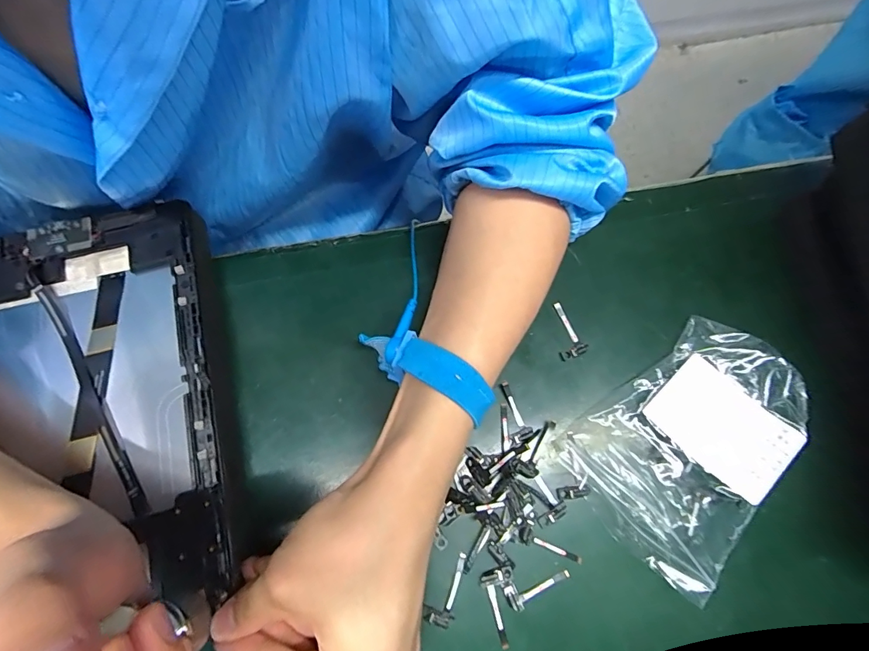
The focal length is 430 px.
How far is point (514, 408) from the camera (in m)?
0.26
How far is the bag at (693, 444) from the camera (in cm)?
24.6
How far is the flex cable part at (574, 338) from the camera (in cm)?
27.5
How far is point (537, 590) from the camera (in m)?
0.23
